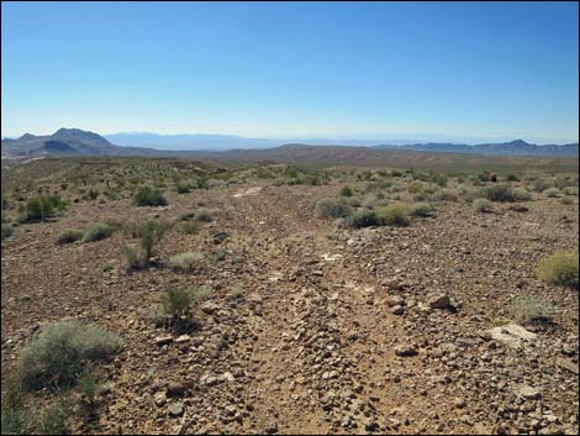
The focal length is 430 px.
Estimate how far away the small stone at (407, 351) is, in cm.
589.1
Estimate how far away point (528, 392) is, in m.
4.914
